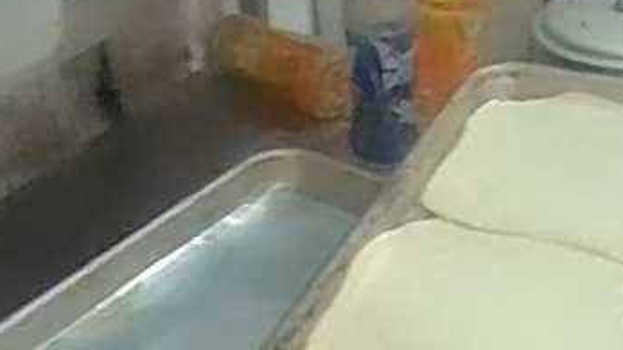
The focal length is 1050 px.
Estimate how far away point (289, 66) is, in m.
1.113
